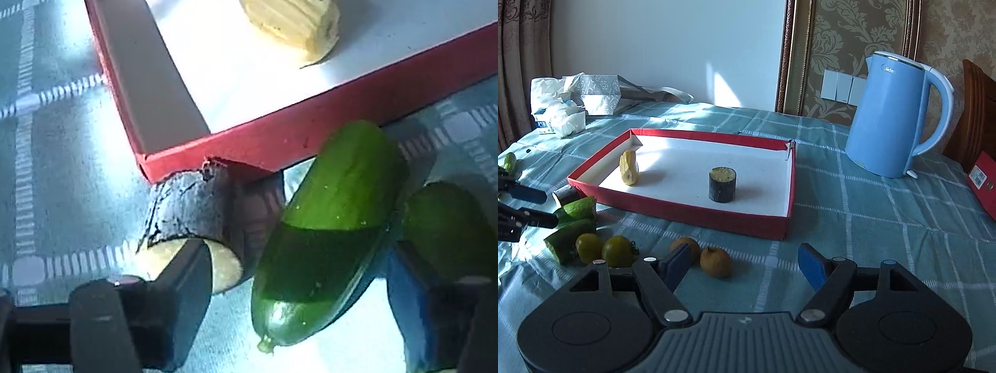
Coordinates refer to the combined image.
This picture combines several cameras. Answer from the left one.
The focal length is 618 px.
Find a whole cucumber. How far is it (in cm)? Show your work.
Pixel: (333, 236)
Opposite edges: (280, 218), (374, 266)
Span in pixels = sqrt((374 - 280)^2 + (266 - 218)^2) = 106 px
Physical span: about 3.3 cm
Depth = focal length * physical span / span in pixels = 618 * 3.3 / 106 = 19.2 cm
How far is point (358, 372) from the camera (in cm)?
17.7
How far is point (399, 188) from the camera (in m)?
0.202
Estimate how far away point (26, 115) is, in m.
0.278
